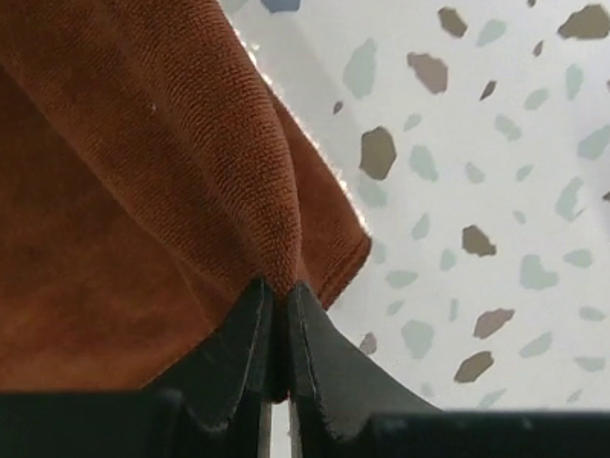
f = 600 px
Estimate the true distance between the point at (560, 249) and the point at (14, 101). Answer in inches.

9 in

Estimate the true distance between the point at (363, 364) and the point at (517, 95). Answer in inches.

8 in

Estimate the true distance between the point at (378, 219) and the point at (217, 113). Answer in inches.

5 in

Please report the distance between the lens and the point at (517, 95). Answer in inches.

10 in

Measured from the camera, is the point at (14, 101) farther than the point at (549, 86)? Write 1 for yes and 0 for no.

0

Is the point at (363, 364) out past 2 in from the camera? Write 1 for yes and 0 for no.

1

Okay, how far behind the point at (217, 113) does the point at (560, 249) sit, in inches?

5 in

What's the distance from my viewpoint to the point at (378, 219), in inches?

10 in

